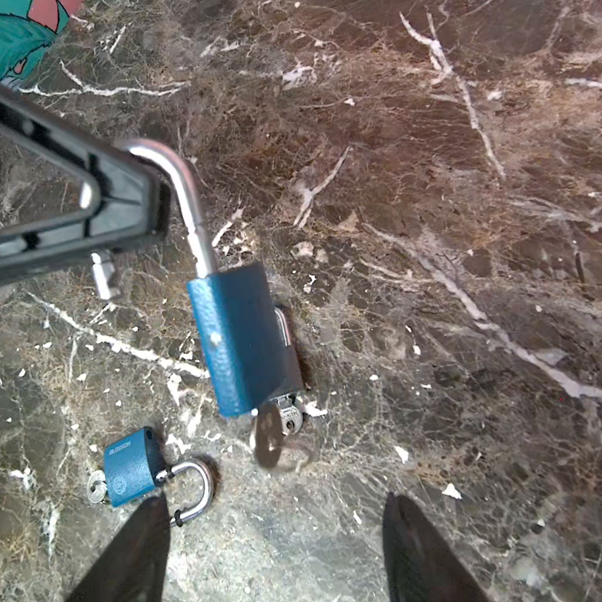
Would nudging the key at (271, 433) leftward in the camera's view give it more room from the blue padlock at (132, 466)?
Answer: no
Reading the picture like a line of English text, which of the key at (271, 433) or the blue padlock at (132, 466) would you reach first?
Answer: the blue padlock
